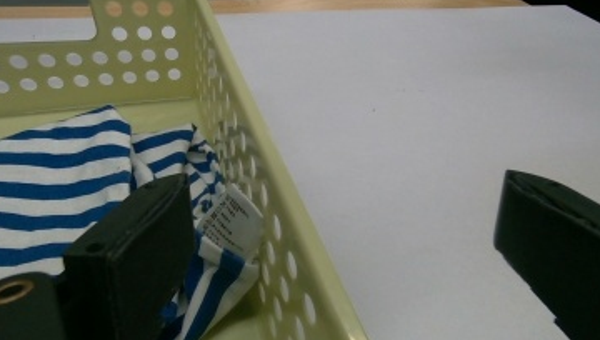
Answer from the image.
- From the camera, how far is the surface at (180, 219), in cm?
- About 8.3 cm
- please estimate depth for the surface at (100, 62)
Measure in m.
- About 0.240 m
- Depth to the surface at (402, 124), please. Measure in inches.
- About 11.5 in
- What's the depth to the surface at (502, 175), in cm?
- About 26.2 cm
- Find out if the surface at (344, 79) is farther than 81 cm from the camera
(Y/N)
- N
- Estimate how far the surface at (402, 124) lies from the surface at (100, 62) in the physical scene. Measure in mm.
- About 224 mm
